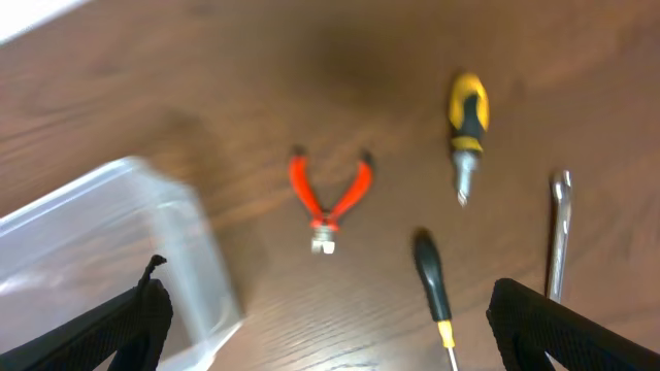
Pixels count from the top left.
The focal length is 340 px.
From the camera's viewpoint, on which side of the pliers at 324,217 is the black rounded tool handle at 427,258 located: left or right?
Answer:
Right.
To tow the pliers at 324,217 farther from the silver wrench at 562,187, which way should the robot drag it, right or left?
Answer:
Left.
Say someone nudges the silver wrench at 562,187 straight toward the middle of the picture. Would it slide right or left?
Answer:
Left.
